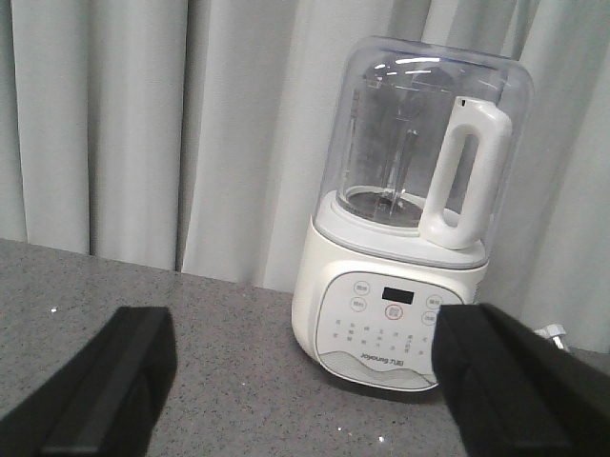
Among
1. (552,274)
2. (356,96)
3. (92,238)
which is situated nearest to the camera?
(356,96)

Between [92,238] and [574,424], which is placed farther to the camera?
[92,238]

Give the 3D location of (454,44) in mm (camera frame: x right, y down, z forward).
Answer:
(177, -204, 575)

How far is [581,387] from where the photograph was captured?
75mm

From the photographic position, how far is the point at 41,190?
0.675m

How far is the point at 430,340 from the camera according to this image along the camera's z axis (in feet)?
1.586

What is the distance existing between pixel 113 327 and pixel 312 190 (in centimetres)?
53.8

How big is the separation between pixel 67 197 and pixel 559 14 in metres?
0.676

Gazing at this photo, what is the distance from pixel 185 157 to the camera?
2.155 feet

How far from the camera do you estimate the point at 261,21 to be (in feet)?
1.916

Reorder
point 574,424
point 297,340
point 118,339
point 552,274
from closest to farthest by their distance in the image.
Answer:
point 574,424
point 118,339
point 297,340
point 552,274

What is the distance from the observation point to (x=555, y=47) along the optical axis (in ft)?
1.838

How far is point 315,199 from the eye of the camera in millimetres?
633

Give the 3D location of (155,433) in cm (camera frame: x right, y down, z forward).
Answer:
(-13.7, 20.0, 43.3)

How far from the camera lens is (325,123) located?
1.971 feet

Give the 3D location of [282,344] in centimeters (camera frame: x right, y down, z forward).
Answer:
(-3.0, 16.0, 58.0)

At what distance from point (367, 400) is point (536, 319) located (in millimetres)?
317

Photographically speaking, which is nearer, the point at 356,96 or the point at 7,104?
the point at 356,96

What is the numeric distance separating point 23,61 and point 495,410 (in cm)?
69.4

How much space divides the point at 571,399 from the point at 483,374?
1.5 cm

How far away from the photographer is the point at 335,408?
494 millimetres

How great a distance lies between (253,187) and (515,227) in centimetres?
35.9

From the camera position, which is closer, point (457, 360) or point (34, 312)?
point (457, 360)
